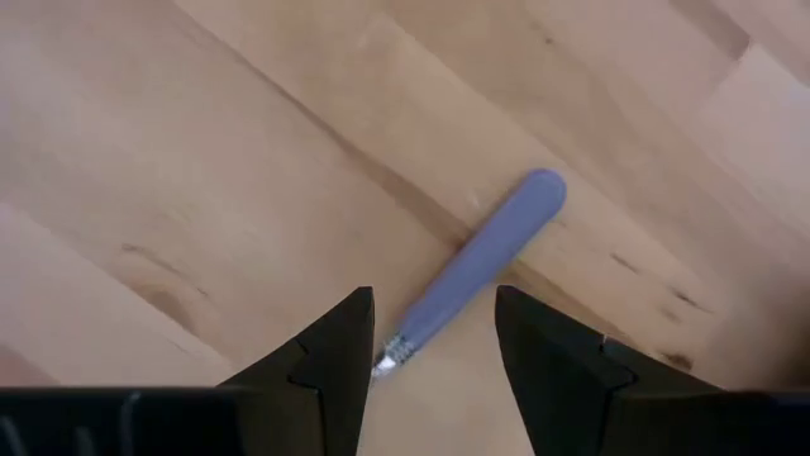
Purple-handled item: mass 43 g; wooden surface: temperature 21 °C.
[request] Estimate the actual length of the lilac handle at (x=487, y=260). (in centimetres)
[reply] 9.4 centimeters.
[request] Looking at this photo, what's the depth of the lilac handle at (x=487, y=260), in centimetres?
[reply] 17.0 centimeters.
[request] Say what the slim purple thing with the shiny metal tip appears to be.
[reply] It looks like a small tool with a purple handle and a metal tip, though its exact type isn't clear.
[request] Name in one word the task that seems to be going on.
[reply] Grasping
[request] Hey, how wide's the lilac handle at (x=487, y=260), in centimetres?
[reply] 1.7 centimeters.
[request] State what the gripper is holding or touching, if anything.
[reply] Nothing yet
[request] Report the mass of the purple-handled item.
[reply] The purple-handled item has a mass of 43 g.
